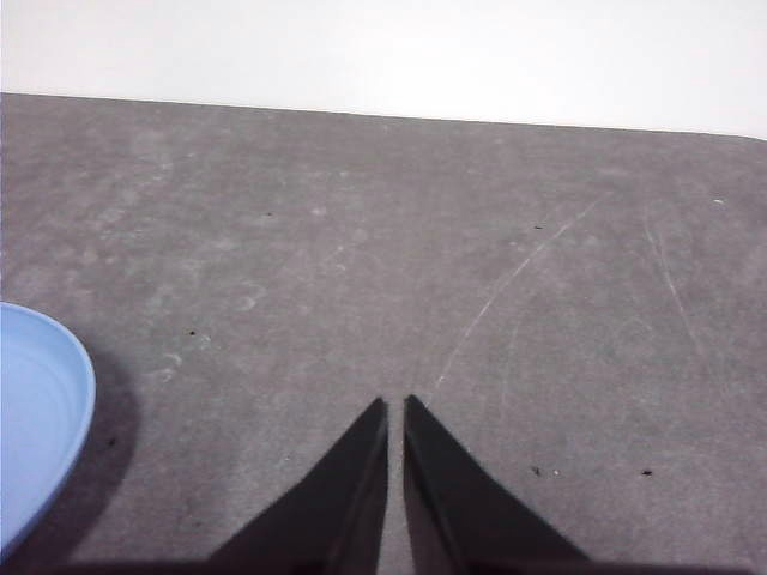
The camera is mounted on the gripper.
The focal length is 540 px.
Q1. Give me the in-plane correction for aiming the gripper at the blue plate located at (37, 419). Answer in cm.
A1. 16.6 cm left, 7.7 cm down.

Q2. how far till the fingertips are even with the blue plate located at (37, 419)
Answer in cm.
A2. Around 10.9 cm.

